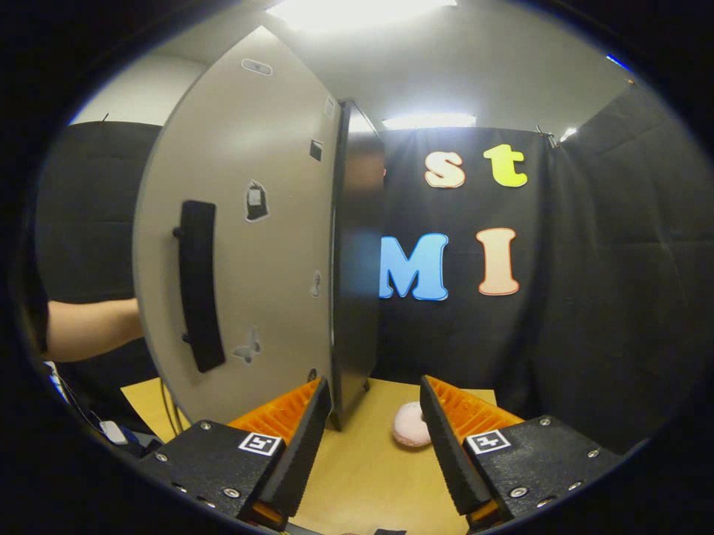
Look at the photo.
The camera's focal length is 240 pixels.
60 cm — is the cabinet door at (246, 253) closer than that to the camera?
yep
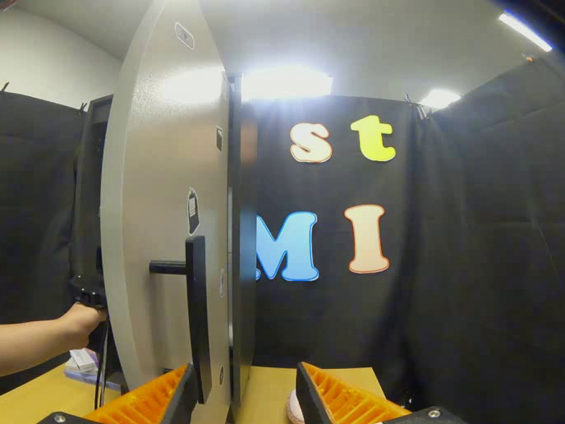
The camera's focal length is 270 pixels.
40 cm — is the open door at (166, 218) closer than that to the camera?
yep
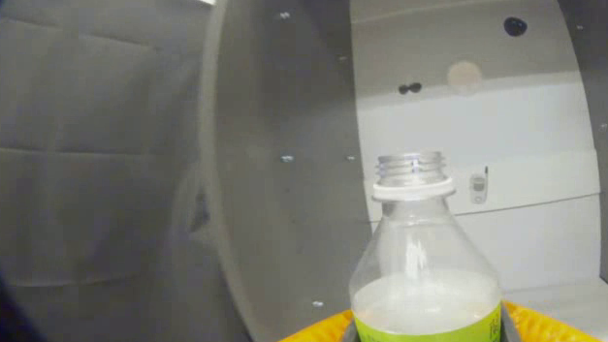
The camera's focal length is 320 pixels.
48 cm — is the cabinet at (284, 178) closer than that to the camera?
yep
